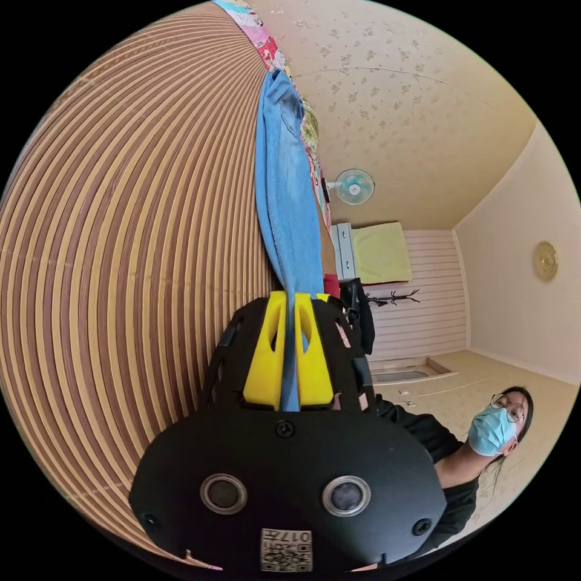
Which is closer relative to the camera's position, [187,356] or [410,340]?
[187,356]

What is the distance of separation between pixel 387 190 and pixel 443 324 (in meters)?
2.415

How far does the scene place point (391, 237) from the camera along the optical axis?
7.643ft

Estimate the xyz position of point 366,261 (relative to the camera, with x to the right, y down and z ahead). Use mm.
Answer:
(1092, -529, 2423)

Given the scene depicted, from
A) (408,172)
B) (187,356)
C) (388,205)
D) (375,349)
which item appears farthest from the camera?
(375,349)

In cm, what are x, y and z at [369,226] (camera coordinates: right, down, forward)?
(122.3, -114.8, 249.0)

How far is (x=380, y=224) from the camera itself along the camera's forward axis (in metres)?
2.381

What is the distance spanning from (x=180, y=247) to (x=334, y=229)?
2629 millimetres

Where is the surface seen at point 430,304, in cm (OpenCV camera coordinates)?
(236.7, 12.6, 241.6)

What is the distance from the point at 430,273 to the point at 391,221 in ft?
3.823

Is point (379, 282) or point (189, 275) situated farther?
point (379, 282)

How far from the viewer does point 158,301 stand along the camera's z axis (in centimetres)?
7.7

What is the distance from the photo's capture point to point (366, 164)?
132.9 cm

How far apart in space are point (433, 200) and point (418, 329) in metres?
2.068

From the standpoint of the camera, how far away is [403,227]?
2488mm

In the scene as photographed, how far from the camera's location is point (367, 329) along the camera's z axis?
800 millimetres

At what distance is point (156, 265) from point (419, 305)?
128.88 inches

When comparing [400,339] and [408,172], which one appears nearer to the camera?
[408,172]

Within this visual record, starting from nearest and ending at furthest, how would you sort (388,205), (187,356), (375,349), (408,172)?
(187,356)
(408,172)
(388,205)
(375,349)

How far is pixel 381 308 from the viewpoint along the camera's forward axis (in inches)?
103.98

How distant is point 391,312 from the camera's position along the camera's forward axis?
259.8cm

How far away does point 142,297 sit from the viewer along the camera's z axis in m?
0.068

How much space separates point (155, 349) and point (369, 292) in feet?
9.409
